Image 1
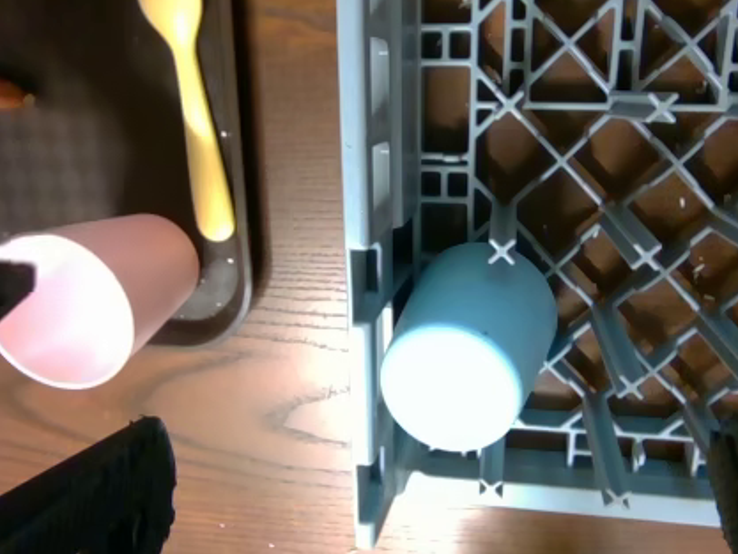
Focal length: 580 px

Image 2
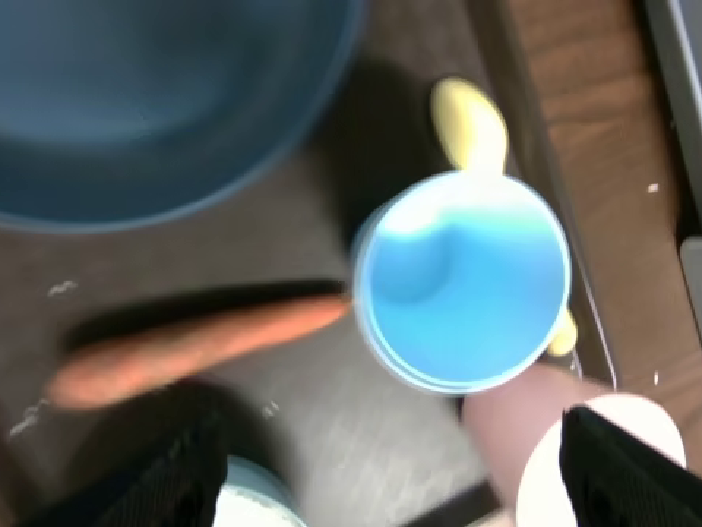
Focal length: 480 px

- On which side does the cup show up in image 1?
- Left.
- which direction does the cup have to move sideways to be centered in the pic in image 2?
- Left.
